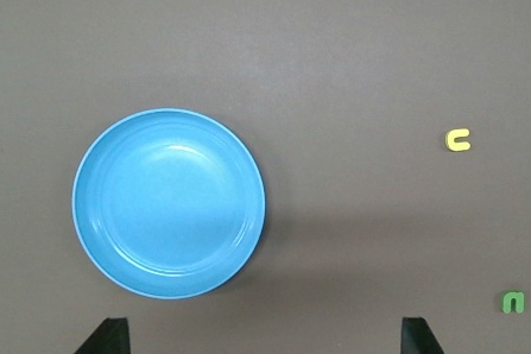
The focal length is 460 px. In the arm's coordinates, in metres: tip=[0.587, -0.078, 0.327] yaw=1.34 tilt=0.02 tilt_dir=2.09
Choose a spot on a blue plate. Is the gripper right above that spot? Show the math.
Blue plate: at (169, 201)
Spot straight below the gripper: (282, 188)
Gap right in the picture ≈ -0.121 m
Gap up in the picture ≈ -0.010 m
Picture right, in the arm's axes = (cos(yaw), sin(yaw)) = (cos(1.34), sin(1.34)) = (0.229, 0.973)
Picture up, in the arm's axes = (-sin(yaw), cos(yaw)) = (-0.973, 0.229)
Move = gap right × picture right + gap up × picture up = -0.121 × (0.229, 0.973) + (-0.010) × (-0.973, 0.229) = (-0.018, -0.120) m
New position = tip + move = (0.587, -0.078) + (-0.018, -0.120) = (0.569, -0.198) m
Length of the move = √((-0.018)² + (-0.120)²) = 0.121 m
Lined up (within 0.02 m)? 0.121 ≥ 0.02, so no
